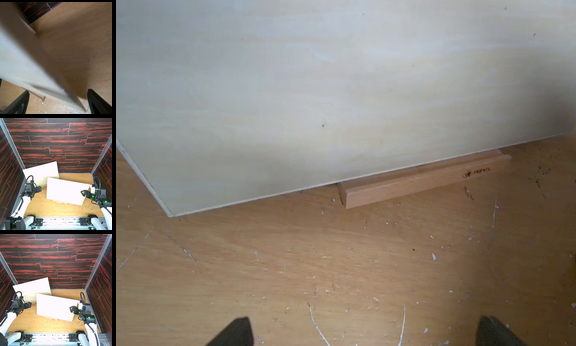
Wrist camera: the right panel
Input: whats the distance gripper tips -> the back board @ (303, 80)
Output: 5.2 inches.
